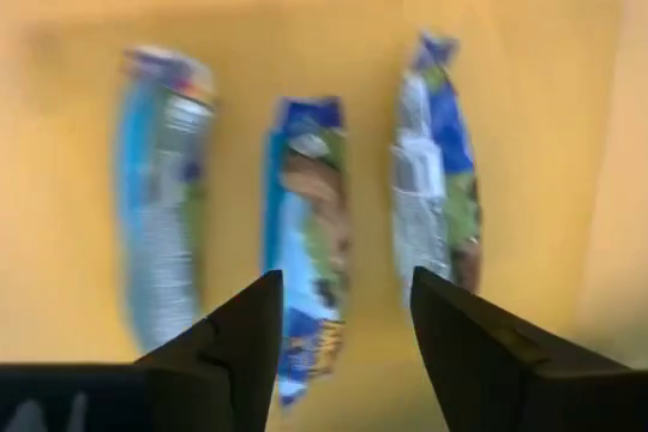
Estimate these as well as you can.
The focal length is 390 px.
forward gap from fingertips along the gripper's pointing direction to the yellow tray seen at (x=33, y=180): 2 in
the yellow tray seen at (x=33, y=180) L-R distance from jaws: left 5 in
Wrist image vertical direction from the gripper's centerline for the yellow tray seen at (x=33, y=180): up
